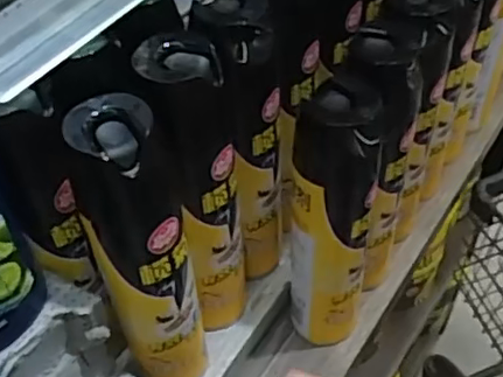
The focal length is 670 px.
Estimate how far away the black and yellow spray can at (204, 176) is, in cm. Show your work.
Endpoints: (156, 34), (235, 323)
True span ≈ 23.0 cm
Span in pixels = sqrt((235 - 156)^2 + (323 - 34)^2) = 300 px
Distance = focal length * true span / span in pixels = 670 * 23.0 / 300 = 51.4 cm
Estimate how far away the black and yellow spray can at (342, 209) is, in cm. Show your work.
Endpoints: (342, 73), (323, 345)
True span ≈ 22.5 cm
Span in pixels = sqrt((342 - 323)^2 + (345 - 73)^2) = 273 px
Distance = focal length * true span / span in pixels = 670 * 22.5 / 273 = 55.2 cm
